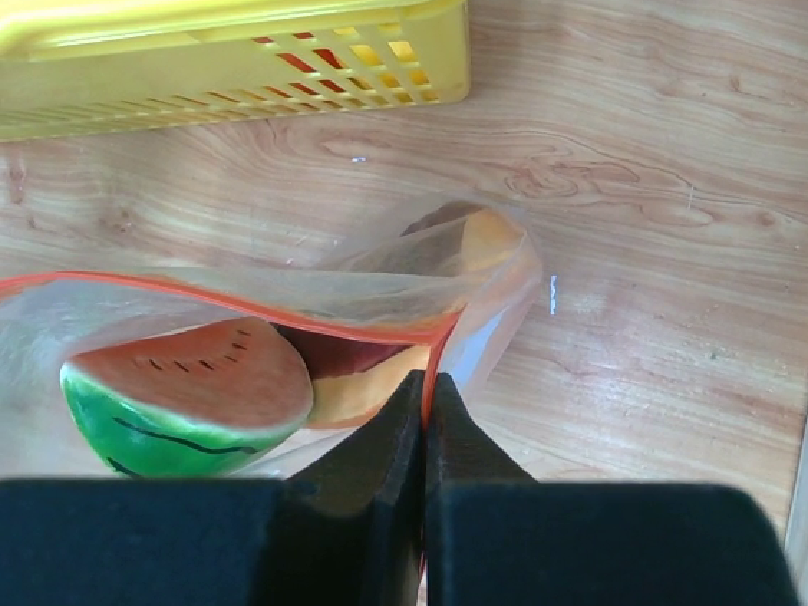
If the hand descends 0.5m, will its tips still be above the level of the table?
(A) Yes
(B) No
(B) No
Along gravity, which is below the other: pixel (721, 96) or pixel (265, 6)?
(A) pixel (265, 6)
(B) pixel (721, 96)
(B) pixel (721, 96)
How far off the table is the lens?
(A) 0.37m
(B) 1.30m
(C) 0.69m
(A) 0.37m
